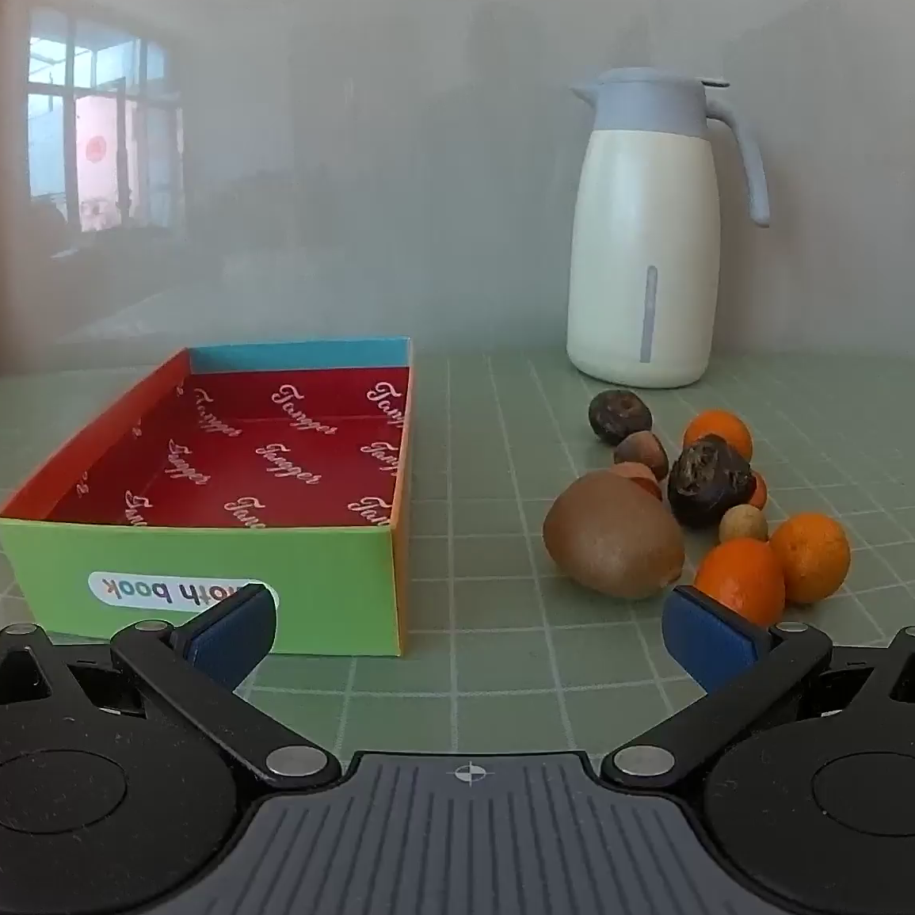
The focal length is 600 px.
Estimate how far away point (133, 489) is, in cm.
30.6
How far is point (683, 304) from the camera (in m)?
0.446
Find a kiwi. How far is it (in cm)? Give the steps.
Location: (610, 535)
Endpoints: (586, 586), (646, 493)
Span in the image = sqrt((646 - 586)^2 + (586 - 493)^2) = 111 px
Real span: about 4.6 cm
Depth = focal length * real span / span in the image = 600 * 4.6 / 111 = 24.9 cm
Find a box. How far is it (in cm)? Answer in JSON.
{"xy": [249, 463], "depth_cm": 35.0}
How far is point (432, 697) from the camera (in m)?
0.196
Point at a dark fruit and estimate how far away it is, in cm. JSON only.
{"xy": [619, 413], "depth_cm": 37.3}
